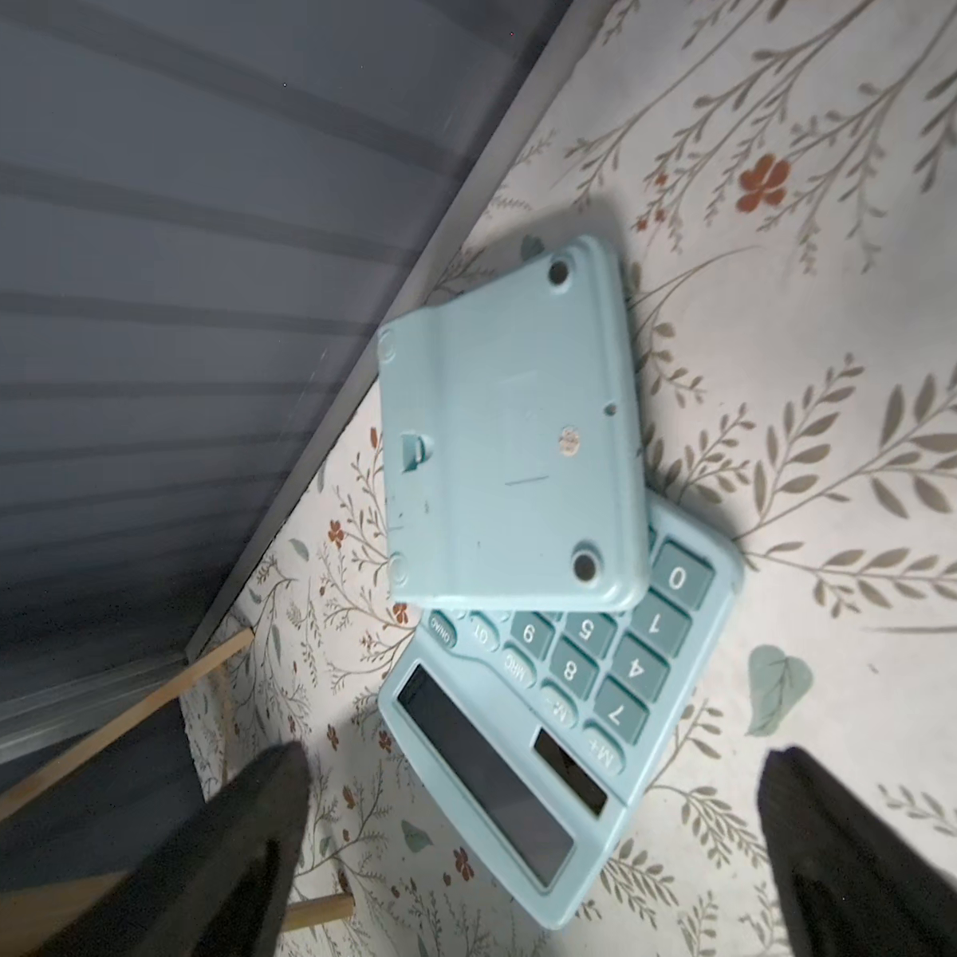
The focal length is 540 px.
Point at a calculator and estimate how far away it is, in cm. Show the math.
Location: (511, 466)
Edge pixels: (503, 276), (520, 606)
Apparent size = √((520 − 503)² + (606 − 276)²) = 330 px
Physical size ≈ 11.5 cm
Distance from the camera = focal length × physical size / apparent size = 540 × 11.5 / 330 = 18.8 cm
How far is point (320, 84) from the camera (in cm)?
18.2
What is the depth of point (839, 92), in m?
0.14
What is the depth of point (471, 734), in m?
0.23
